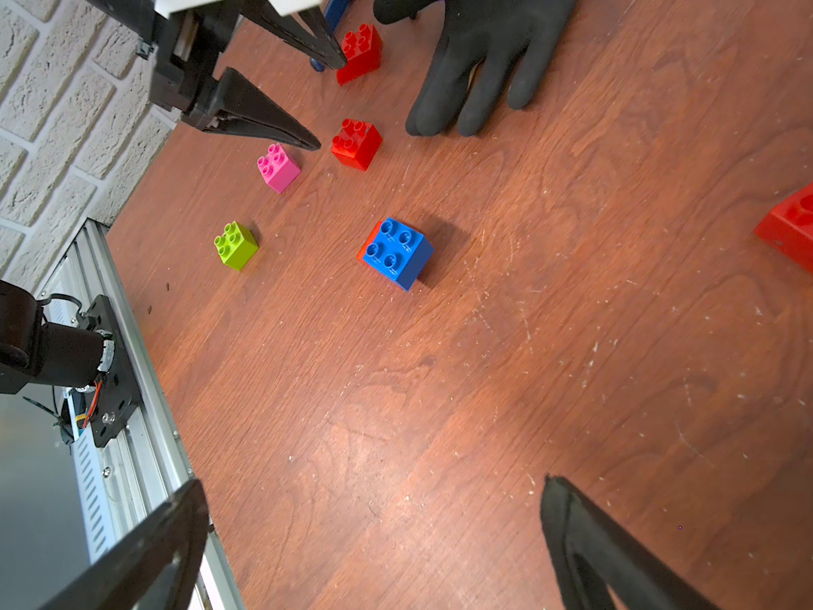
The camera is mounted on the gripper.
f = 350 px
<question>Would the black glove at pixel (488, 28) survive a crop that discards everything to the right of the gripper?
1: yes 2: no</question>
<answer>2</answer>
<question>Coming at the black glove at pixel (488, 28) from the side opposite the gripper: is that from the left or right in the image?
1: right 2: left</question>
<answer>1</answer>
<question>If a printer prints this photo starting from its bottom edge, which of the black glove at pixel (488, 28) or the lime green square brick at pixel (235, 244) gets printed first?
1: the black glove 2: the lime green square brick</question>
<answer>2</answer>
